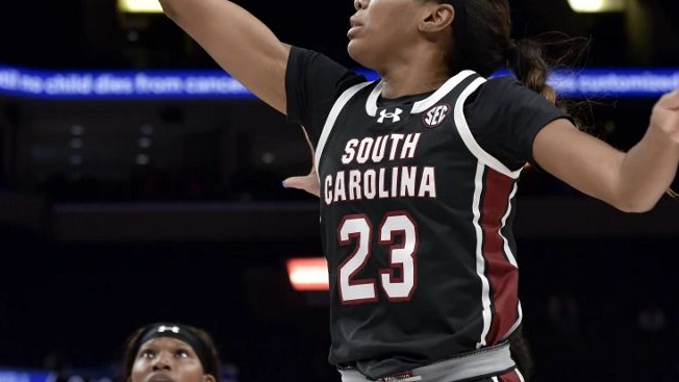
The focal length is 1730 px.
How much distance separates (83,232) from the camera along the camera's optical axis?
26196 mm

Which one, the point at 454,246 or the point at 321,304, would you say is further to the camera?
the point at 321,304

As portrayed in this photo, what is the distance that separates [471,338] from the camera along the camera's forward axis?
11.3 ft

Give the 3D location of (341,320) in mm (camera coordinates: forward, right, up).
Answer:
(3557, 3, -265)

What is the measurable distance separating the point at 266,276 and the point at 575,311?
16.9ft

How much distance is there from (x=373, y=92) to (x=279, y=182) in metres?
22.3

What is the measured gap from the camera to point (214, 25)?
378 cm

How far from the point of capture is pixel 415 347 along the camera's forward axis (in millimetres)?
3410

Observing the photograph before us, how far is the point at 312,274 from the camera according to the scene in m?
26.7

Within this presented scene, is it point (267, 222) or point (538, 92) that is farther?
point (267, 222)

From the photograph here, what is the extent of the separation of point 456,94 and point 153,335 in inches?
99.5

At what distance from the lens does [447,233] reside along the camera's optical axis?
347 centimetres

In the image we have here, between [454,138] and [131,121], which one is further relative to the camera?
[131,121]

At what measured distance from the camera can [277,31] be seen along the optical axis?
2677 centimetres

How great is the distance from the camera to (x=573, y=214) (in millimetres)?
26091

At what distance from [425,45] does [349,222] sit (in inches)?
17.8

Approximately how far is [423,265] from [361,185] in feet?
0.71

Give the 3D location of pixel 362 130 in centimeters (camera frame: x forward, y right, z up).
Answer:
(361, 5, 13)

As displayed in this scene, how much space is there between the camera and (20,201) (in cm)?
2592

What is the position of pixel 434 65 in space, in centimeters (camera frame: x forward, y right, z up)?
(374, 21, 27)

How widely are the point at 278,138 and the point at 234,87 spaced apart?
2.75 m
